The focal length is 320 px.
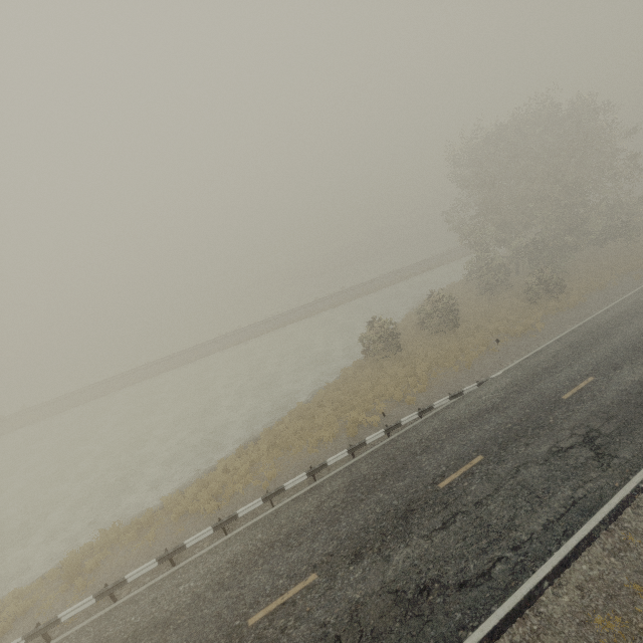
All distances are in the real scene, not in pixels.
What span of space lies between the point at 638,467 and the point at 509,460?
3.66 m

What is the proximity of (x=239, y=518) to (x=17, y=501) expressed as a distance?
60.0 feet

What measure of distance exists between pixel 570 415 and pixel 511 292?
18386 millimetres

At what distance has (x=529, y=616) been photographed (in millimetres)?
7879

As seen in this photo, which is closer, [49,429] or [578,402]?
[578,402]

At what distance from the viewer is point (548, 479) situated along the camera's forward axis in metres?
10.9

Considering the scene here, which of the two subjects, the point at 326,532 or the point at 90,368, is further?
the point at 90,368

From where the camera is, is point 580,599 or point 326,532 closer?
point 580,599

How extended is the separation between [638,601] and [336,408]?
13.7 metres

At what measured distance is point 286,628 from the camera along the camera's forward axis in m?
8.89

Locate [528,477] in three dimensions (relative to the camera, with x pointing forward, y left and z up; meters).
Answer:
(11.16, -7.20, -5.42)

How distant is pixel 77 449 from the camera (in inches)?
1022

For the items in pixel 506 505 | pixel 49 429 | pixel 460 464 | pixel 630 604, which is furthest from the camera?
pixel 49 429

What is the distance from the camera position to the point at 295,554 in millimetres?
10906

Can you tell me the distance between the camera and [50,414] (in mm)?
34500

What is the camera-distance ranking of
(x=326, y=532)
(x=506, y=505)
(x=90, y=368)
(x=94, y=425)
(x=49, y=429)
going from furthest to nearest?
(x=90, y=368)
(x=49, y=429)
(x=94, y=425)
(x=326, y=532)
(x=506, y=505)

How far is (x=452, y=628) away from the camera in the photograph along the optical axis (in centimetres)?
796

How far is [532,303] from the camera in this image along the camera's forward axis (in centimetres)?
2583
